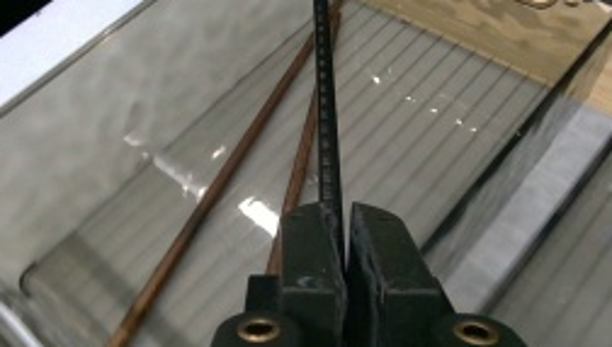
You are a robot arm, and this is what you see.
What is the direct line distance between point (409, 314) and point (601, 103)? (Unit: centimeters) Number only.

23.5

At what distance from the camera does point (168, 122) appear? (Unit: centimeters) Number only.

26.3

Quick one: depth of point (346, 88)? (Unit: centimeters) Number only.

28.1

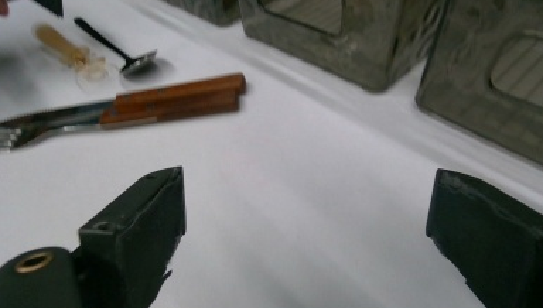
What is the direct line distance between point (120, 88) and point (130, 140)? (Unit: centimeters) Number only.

7.0

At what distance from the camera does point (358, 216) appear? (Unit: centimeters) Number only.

15.0

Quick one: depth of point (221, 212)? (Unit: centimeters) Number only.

16.2

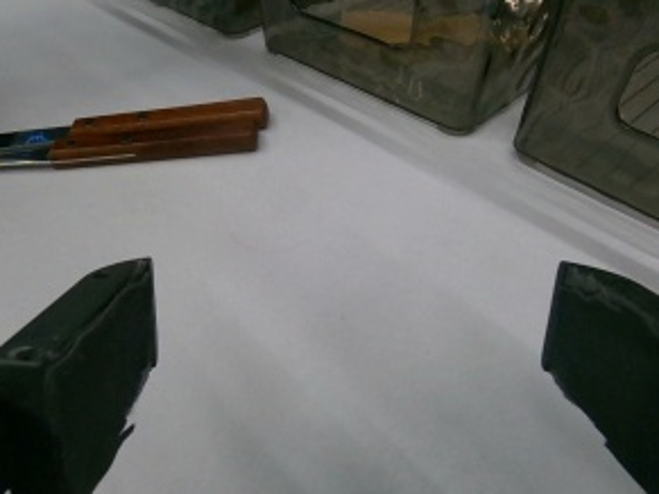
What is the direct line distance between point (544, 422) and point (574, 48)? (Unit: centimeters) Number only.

13.0

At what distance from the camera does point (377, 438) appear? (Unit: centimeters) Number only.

13.6

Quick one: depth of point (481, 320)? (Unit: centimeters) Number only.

16.4

